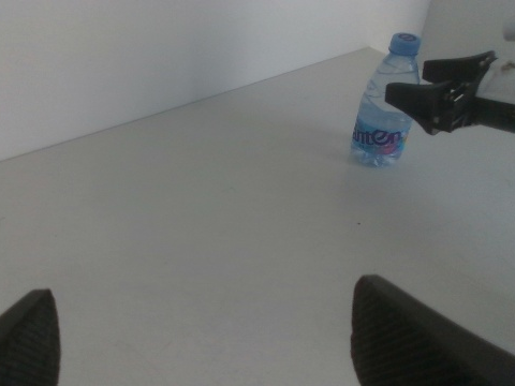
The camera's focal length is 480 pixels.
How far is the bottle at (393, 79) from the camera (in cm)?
57.9
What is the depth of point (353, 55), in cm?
88.6
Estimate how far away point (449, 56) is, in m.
0.98
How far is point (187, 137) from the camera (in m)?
0.70
